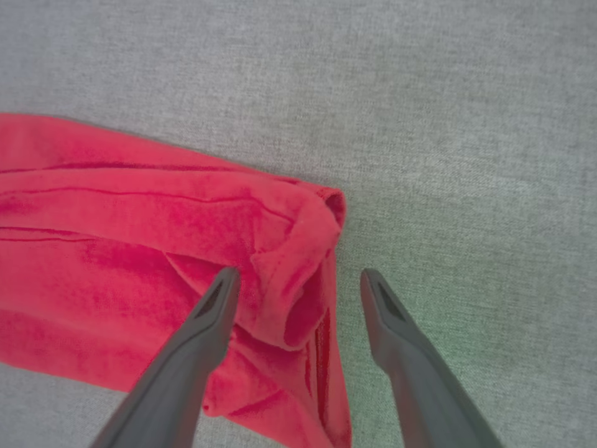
For this image, determine the depth of the garment at column 83, row 249. (in inches) Leave out the unit. 5.1
What's the distance to the spot at column 221, row 422 from the camera position? (in inches) Leave out the unit. 5.4
Which is farther away in this picture, the spot at column 445, row 159 or the spot at column 104, row 89? spot at column 104, row 89
From the garment at column 83, row 249, how far is the spot at column 168, row 40? (in inches) Leave out the unit. 4.4
How far is the spot at column 221, row 422 away from the spot at column 308, row 130? (in inches) Leave out the unit. 5.4
